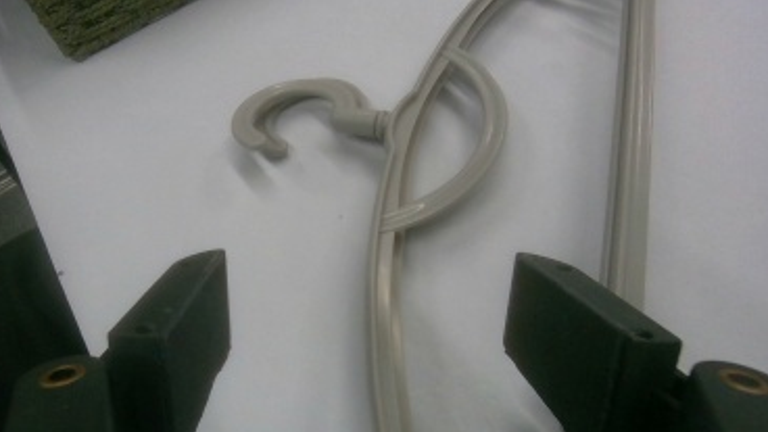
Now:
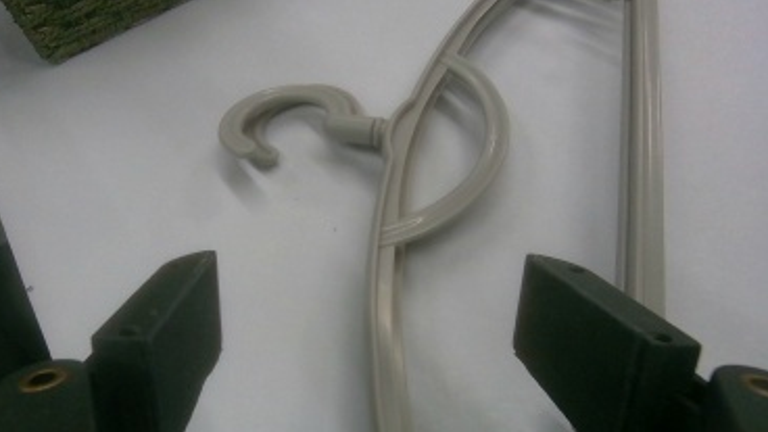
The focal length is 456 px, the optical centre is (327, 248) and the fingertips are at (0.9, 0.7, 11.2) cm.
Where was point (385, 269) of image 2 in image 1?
[385, 253]
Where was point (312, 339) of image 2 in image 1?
[317, 318]
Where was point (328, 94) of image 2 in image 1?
[335, 88]
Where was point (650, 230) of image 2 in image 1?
[636, 215]
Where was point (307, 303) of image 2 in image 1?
[313, 286]
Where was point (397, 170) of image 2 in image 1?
[398, 160]
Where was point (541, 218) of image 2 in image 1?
[537, 203]
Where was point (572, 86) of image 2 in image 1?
[572, 76]
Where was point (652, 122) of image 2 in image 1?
[644, 110]
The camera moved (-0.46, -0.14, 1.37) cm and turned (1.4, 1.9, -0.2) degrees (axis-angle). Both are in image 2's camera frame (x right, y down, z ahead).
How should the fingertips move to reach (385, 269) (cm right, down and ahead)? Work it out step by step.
In image 1: (385, 253)
Lens distortion: small
Without the rotation = (385, 253) rotated by (-1.4, -1.9, 0.2) degrees = (370, 264)
Parallax in x = 370 - 385 = -15 px
Pixels from centre = 370 - 327 = 43 px
Depth = (focal length * move right - pixels from centre * move ahead) / parallax = (456 * (-0.46) - 43 * 1.37) / (-15) = (-209.76 - 58.91) / (-15) = -268.67 / (-15) = 17.9 cm
Right of the camera = (x - centre x) * depth / focal length = (385 - 327) * 17.9 / 456 = 2.3 cm
Down from the camera = (y - centre y) * depth / focal length = (269 - 248) * 17.9 / 456 = 0.8 cm
Offset = (right, down, depth) - fingertips = (2.3, 0.8, 17.9) - (0.9, 0.7, 11.2) = (1.4, 0.1, 6.7) cm
Between the fingers? no
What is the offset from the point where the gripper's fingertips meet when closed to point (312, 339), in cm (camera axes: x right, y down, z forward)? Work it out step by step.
In image 1: (317, 318)
Lens distortion: small, but the point shifts too little to triangulate reliably
Estimated depth ~ 17.7 cm
Right of the camera = (x - centre x) * depth / focal length = (312 - 327) * 17.7 / 456 = -0.6 cm
Down from the camera = (y - centre y) * depth / focal length = (339 - 248) * 17.7 / 456 = 3.5 cm
Offset = (right, down, depth) - fingertips = (-0.6, 3.5, 17.7) - (0.9, 0.7, 11.2) = (-1.5, 2.8, 6.5) cm
Between the fingers? no
